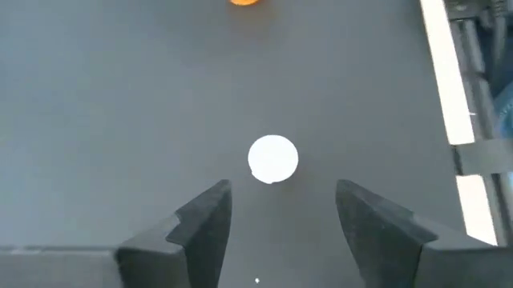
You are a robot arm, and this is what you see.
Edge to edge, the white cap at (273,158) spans 0.03 metres.
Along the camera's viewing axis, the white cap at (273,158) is 0.15 metres out.
